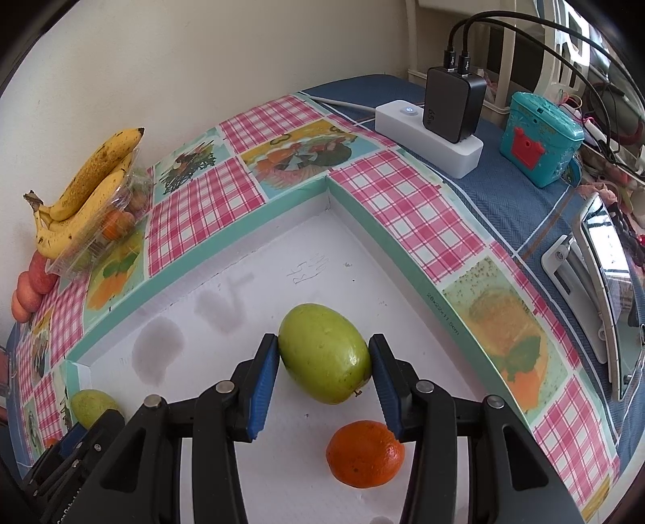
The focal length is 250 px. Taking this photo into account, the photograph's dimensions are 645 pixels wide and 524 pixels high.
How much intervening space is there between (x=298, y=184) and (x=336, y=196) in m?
0.048

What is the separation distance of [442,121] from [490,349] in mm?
182

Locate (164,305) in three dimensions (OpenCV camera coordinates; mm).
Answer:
(-120, 22, 161)

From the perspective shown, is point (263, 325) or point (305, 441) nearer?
point (305, 441)

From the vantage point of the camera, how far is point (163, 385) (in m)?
0.135

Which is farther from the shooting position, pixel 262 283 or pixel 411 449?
pixel 262 283

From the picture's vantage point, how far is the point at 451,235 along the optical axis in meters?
0.159

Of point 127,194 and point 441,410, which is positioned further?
point 127,194

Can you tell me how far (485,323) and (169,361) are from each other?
212 millimetres

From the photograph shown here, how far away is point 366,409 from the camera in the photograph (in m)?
0.116

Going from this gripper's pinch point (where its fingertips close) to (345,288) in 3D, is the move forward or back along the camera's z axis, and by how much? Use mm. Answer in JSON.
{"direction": "forward", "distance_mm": 20}

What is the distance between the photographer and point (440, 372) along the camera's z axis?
0.387 ft

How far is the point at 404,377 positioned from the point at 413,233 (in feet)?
0.365

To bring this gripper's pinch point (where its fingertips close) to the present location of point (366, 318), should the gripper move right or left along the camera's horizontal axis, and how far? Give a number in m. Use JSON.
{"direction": "right", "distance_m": 0.024}

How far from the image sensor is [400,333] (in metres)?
0.132

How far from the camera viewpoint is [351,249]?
160mm

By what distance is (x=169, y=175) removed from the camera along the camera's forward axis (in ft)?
0.875

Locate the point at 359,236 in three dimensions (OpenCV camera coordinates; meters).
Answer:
(0.025, -0.026, 0.159)

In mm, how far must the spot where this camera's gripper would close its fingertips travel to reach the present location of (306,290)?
38

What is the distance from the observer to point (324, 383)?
97mm

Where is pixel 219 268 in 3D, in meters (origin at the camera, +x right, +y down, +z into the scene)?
(-0.073, -0.006, 0.167)

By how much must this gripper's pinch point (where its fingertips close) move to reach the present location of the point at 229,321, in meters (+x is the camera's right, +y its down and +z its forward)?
(-0.061, -0.008, 0.021)

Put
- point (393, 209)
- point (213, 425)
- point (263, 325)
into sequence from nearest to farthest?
point (213, 425)
point (263, 325)
point (393, 209)

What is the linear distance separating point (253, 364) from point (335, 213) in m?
0.120

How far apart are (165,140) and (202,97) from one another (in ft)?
0.288

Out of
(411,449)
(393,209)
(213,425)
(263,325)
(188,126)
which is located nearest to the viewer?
(213,425)

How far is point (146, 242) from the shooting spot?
20.2cm
